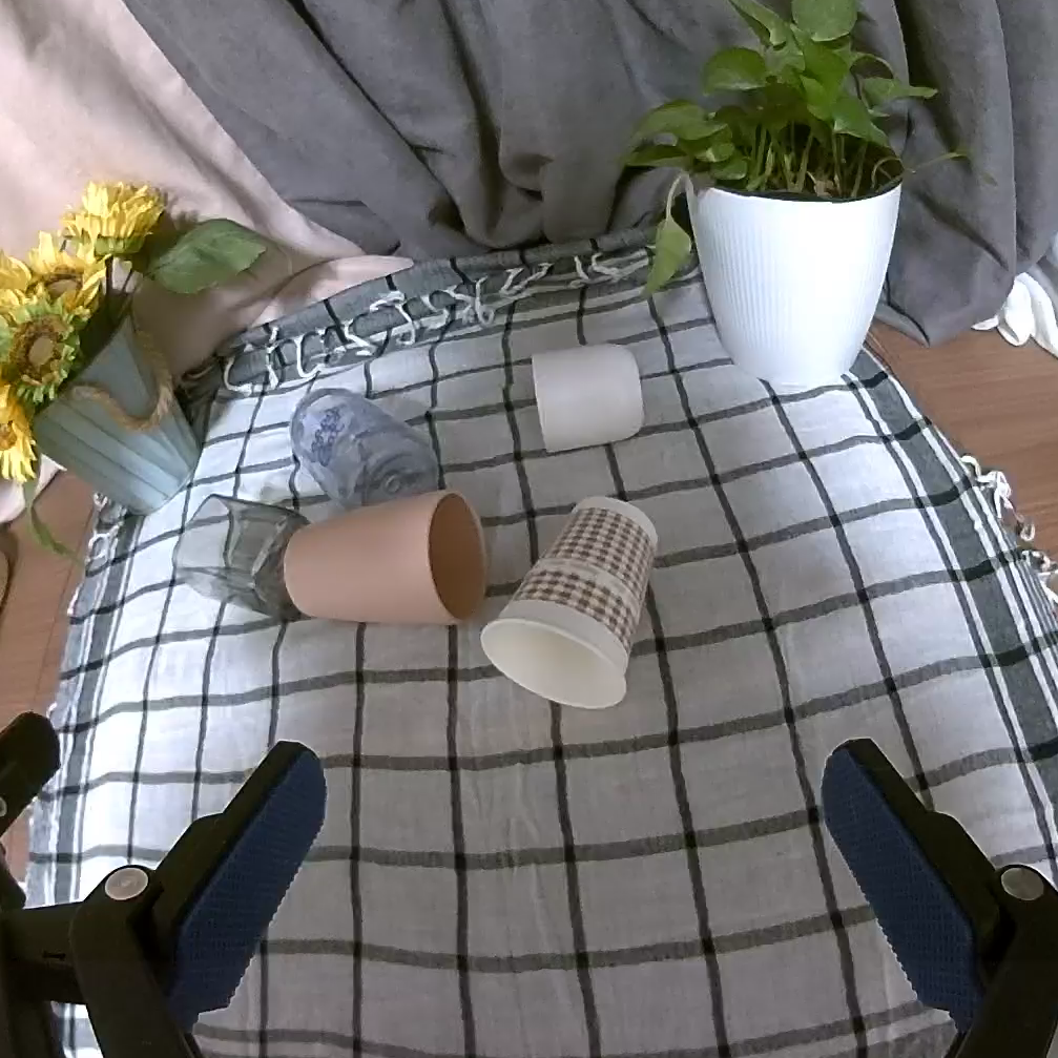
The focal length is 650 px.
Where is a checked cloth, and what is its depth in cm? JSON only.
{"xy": [548, 927], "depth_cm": 27.0}
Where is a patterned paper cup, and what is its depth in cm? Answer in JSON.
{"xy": [560, 638], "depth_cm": 28.6}
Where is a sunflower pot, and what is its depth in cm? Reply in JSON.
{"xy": [117, 423], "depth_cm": 41.5}
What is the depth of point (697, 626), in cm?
34.4
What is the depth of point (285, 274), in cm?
52.7
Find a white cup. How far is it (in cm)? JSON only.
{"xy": [589, 395], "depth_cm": 38.7}
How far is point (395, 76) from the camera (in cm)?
36.2
